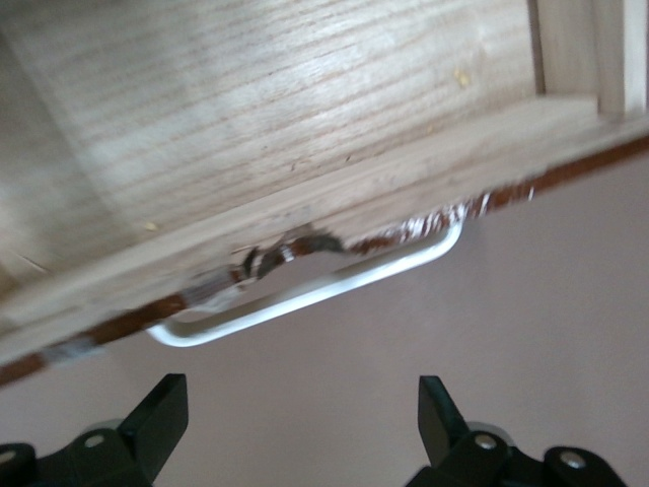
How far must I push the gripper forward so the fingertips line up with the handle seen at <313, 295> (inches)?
2.6 inches
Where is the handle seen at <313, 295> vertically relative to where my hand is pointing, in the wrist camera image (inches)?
up 1.1 inches
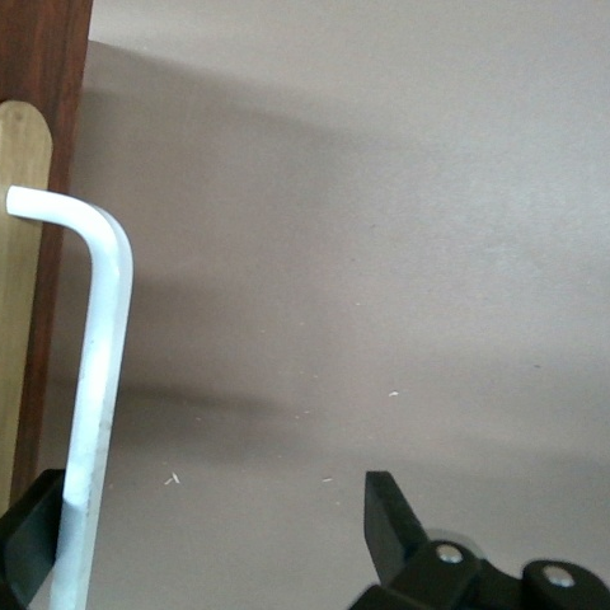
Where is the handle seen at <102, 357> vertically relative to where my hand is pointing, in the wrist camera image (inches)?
up 2.1 inches
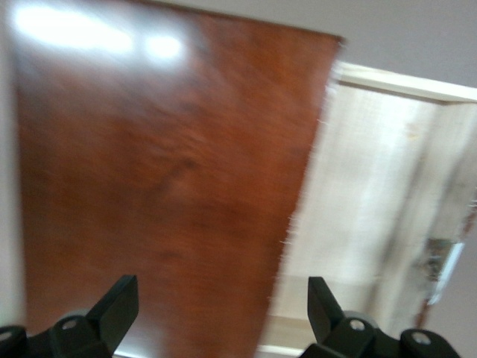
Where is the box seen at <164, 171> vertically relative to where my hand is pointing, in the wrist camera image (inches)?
up 2.5 inches
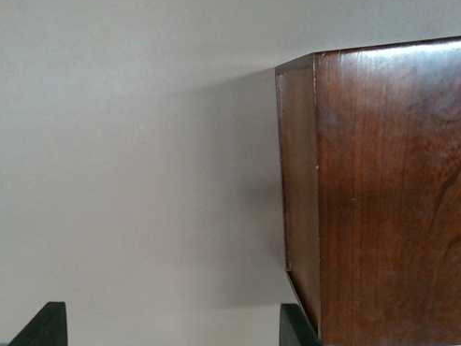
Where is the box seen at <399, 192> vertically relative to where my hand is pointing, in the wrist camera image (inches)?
up 1.4 inches
